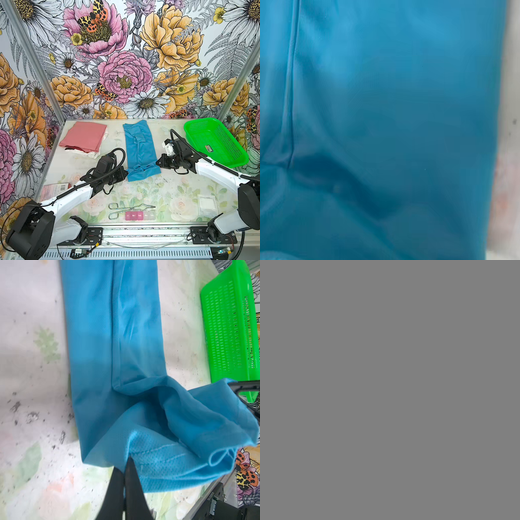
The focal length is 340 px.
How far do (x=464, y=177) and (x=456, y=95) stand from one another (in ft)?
0.124

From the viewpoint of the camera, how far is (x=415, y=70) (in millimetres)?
188

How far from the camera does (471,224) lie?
0.181 metres

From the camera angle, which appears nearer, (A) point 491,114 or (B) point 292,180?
(A) point 491,114

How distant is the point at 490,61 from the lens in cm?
17.8

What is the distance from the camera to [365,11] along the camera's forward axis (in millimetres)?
195

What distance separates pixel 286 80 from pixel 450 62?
10.3 centimetres

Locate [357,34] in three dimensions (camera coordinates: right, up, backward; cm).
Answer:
(-2.0, 5.2, -19.7)

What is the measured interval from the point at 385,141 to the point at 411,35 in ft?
0.179

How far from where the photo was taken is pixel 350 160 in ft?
0.646

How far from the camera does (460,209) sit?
0.182 meters

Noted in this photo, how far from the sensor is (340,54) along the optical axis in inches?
7.93

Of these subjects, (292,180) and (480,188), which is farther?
(292,180)

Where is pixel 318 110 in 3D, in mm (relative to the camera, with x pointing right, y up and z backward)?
(-45, 11, -204)

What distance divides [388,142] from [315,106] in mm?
50

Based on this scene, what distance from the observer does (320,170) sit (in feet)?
0.668

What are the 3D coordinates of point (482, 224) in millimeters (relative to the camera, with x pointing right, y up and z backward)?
(41, -42, -181)

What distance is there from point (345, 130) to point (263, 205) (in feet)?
0.202

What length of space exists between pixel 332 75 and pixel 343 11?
3.6 cm

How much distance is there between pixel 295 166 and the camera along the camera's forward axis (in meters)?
0.210
